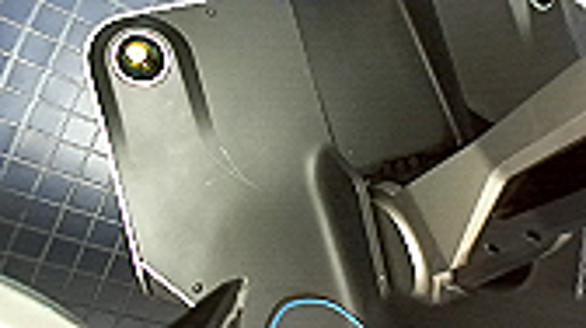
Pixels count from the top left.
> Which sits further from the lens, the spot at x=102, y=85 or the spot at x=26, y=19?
spot at x=26, y=19
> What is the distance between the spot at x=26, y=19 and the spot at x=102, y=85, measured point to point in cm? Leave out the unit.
27.6
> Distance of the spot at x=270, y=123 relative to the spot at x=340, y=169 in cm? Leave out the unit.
8.9
